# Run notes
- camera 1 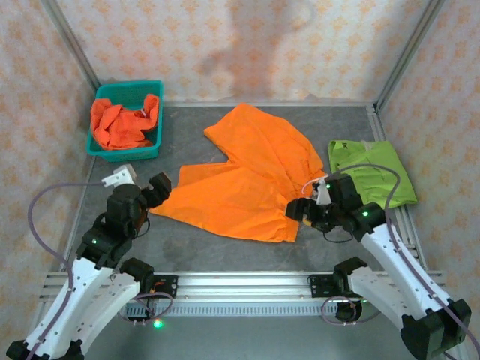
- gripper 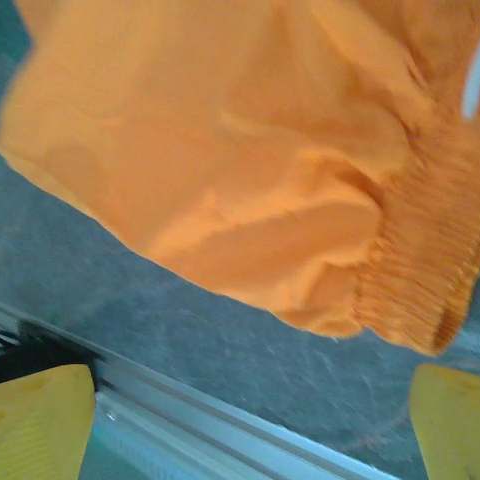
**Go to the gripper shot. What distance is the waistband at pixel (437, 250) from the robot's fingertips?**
Approximately 4.6 inches.

